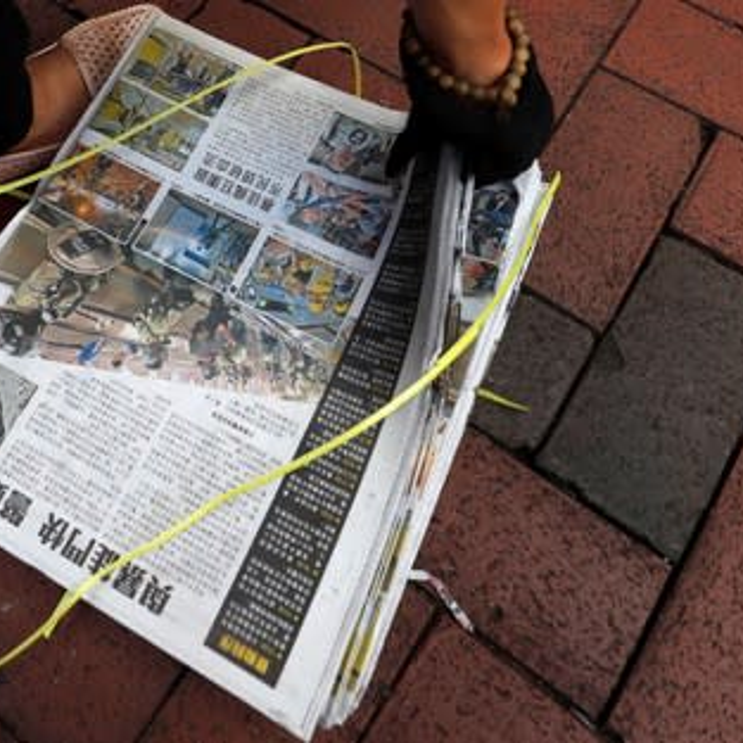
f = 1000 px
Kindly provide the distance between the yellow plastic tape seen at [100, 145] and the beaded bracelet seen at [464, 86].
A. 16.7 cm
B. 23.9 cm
B.

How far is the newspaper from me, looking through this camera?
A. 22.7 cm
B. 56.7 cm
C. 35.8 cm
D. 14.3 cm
B.

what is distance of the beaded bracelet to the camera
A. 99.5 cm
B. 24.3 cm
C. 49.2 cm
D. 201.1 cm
C.

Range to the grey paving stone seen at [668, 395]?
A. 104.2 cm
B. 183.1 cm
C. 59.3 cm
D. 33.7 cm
C.

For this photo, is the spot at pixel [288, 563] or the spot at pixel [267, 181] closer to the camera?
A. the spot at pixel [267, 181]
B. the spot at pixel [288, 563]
B.

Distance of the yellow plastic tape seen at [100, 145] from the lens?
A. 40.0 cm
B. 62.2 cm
B.

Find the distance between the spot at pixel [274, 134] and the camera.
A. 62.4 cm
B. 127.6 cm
A.

